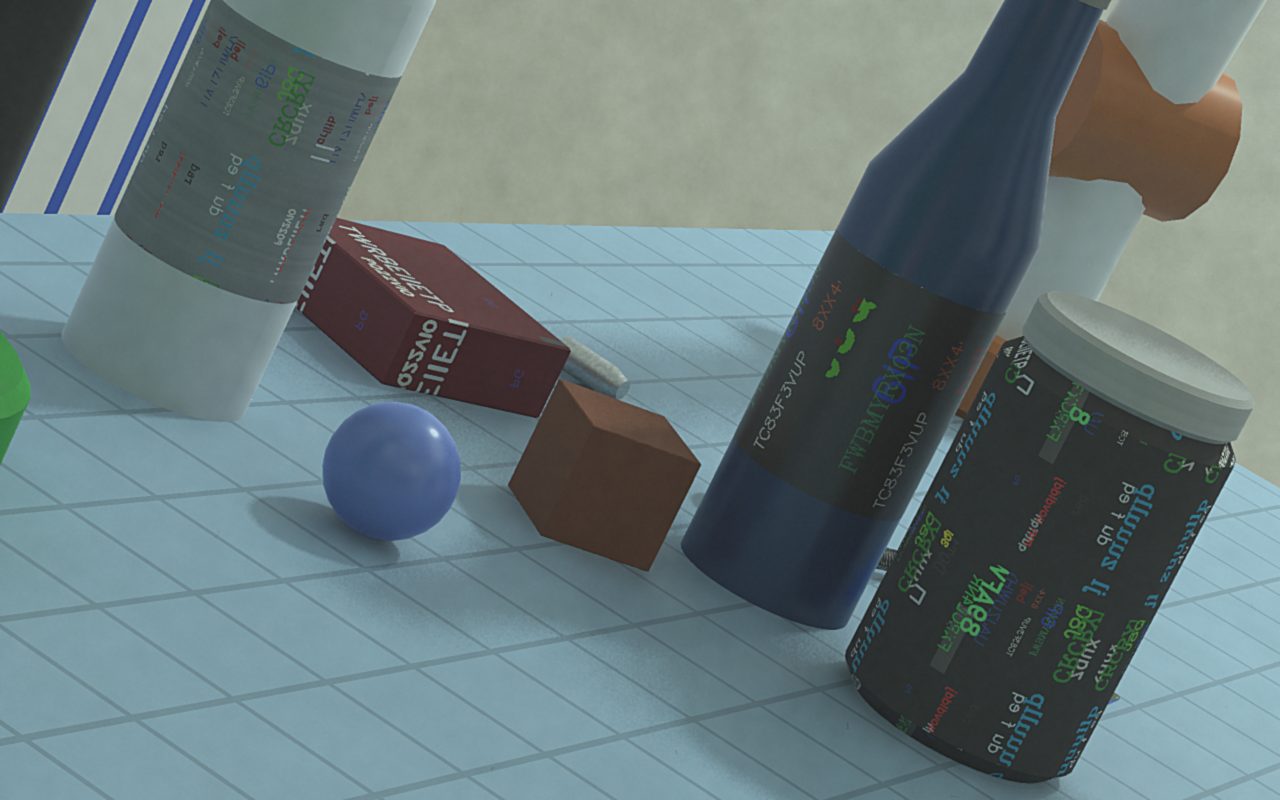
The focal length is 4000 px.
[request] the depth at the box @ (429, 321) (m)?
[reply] Somewhere near 1.30 metres.
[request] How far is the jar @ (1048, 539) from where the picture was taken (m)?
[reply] Approximately 1.18 metres.
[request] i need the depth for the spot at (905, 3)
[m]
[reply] Roughly 3.71 metres.
